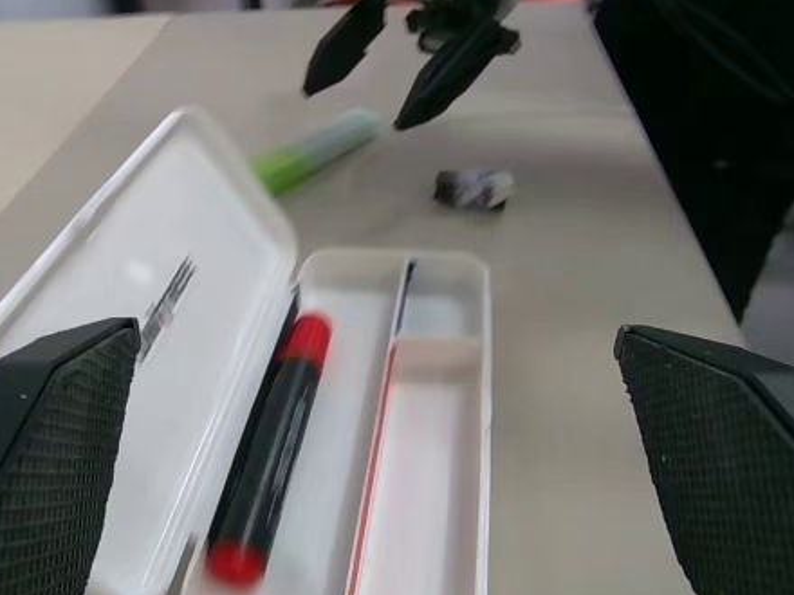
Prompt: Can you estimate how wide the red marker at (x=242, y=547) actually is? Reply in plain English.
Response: That'd be about 1.4 centimeters.

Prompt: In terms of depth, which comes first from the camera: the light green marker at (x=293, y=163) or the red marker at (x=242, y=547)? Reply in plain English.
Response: I'd say the red marker.

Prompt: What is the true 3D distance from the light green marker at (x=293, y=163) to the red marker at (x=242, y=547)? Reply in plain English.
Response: It's about 25.0 centimeters.

